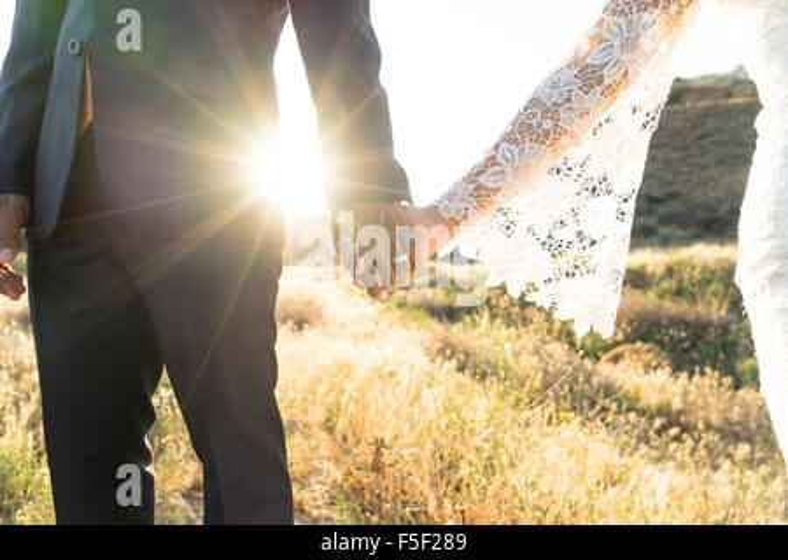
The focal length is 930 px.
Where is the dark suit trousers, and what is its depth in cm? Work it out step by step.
Pixel: (130, 349)
Edges: (77, 149), (221, 520)
Size in pixels = sqrt((221 - 77)^2 + (520 - 149)^2) = 398 px
True size ≈ 63.0 cm
Depth = focal length * true size / size in pixels = 930 * 63.0 / 398 = 147.2 cm
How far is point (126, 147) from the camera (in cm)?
145.1
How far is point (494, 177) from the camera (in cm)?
168.9
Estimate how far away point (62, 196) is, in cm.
150.8
